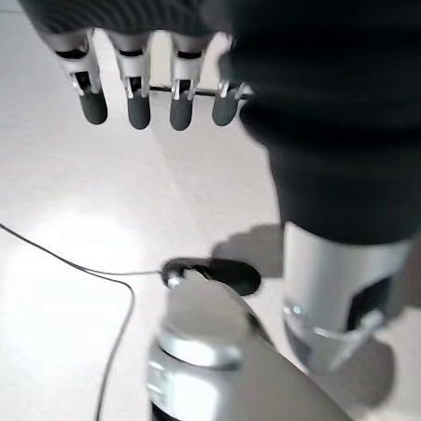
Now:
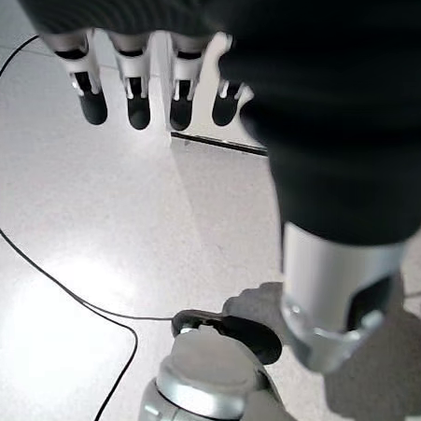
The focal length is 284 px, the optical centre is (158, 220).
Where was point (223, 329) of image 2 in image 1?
[208, 272]
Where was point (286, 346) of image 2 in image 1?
[265, 278]
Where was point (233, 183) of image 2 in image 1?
[205, 131]
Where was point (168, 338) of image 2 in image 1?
[159, 286]
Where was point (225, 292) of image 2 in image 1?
[206, 238]
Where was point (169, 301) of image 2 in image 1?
[156, 253]
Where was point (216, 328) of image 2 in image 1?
[201, 272]
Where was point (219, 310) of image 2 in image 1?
[202, 255]
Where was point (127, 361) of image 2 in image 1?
[125, 315]
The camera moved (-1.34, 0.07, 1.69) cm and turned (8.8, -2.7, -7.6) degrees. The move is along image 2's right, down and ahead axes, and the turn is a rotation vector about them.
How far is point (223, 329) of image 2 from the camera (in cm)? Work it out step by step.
Same point in image 1: (208, 272)
Lens distortion: small
Corrected for the turn = (208, 272) rotated by (-8.8, 2.7, 7.6) degrees = (214, 327)
Disparity in x = 214 - 223 = -9 px, too small to triangulate
Depth: about 52.2 cm
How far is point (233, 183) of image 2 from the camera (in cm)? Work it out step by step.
Same point in image 1: (205, 131)
Lens distortion: small
Corrected for the turn = (205, 131) rotated by (-8.8, 2.7, 7.6) degrees = (225, 184)
Disparity in x = 225 - 233 = -8 px, too small to triangulate
Depth: about 65.8 cm
